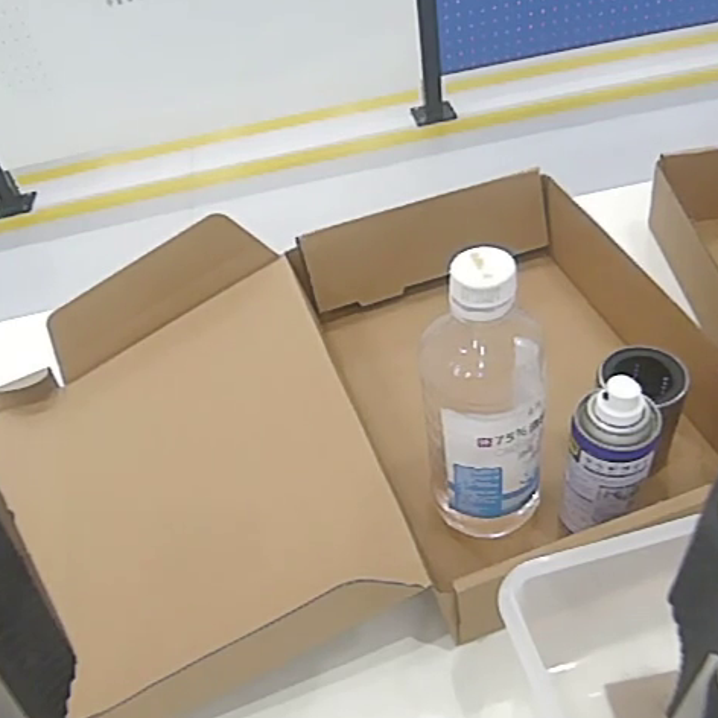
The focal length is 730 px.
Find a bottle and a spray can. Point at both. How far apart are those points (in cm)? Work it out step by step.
Bottle: at (482, 364), depth: about 35.1 cm
Spray can: at (618, 431), depth: about 36.3 cm
Offset across the image: about 7.7 cm
Depth offset = 36.3 - 35.1 = 1.2 cm
Straight-line distance = sqrt(offset across the image^2 + depth offset^2) = sqrt(7.7^2 + 1.2^2) = 7.8 cm
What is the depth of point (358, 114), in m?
2.47
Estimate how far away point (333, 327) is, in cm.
58.9
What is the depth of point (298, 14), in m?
2.23
